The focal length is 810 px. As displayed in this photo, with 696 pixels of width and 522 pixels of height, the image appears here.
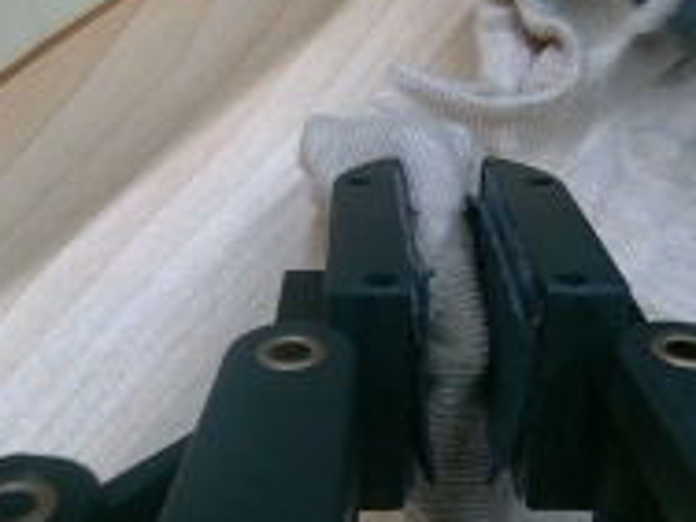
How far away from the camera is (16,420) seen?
14.3 cm

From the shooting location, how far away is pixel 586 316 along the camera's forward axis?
7.8 centimetres

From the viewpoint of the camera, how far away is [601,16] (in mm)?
172

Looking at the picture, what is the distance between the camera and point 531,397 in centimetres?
8.2

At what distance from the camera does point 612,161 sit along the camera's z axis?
0.17 meters

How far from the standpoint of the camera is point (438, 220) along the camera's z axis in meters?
0.11

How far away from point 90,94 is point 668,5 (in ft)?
0.42

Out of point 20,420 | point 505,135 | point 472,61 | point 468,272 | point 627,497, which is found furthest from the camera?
point 472,61

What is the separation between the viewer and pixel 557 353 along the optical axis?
8.0 centimetres

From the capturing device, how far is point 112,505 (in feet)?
0.22

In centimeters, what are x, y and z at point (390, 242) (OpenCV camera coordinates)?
(0.5, -0.2, 9.0)

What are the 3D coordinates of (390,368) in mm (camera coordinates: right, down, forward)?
(4, 11, 80)

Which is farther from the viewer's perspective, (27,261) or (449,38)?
(449,38)

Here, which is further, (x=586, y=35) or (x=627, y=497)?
(x=586, y=35)

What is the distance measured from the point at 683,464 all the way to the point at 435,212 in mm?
60

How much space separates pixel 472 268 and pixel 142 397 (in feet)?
0.23

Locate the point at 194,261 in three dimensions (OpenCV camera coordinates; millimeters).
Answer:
(-30, 0, 160)

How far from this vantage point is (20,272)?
0.16 m

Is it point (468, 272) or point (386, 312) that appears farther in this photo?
point (468, 272)

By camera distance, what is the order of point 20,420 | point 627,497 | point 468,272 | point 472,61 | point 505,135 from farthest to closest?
1. point 472,61
2. point 505,135
3. point 20,420
4. point 468,272
5. point 627,497

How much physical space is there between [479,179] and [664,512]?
0.06m

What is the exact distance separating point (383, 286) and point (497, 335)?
0.02m

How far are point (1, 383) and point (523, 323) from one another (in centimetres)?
10.2
